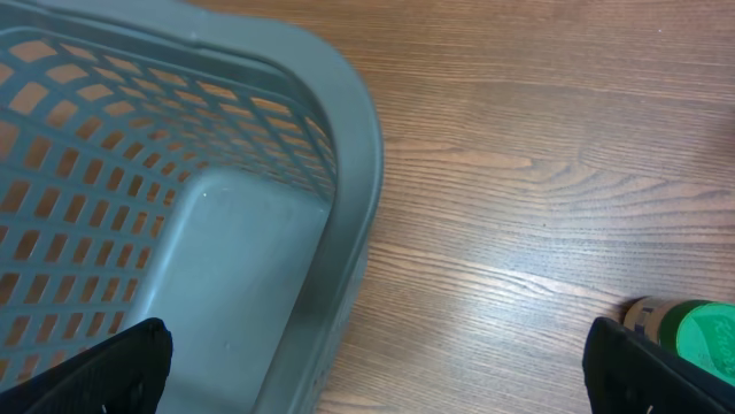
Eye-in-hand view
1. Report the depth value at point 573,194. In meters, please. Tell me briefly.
Around 0.391 metres.
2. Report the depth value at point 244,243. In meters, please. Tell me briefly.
Around 0.429 metres.
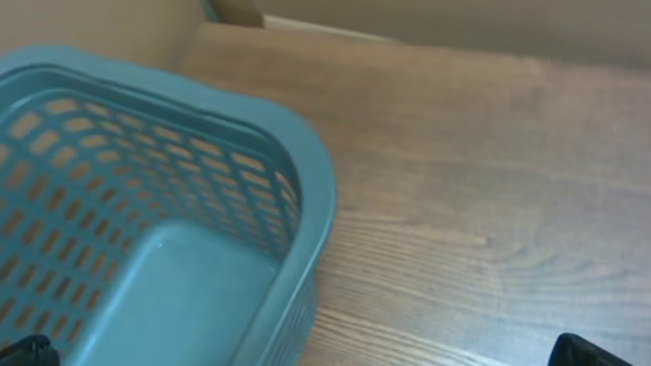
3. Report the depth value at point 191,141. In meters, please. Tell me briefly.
Around 0.311 metres.
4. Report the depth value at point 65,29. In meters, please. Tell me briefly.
Around 0.522 metres.
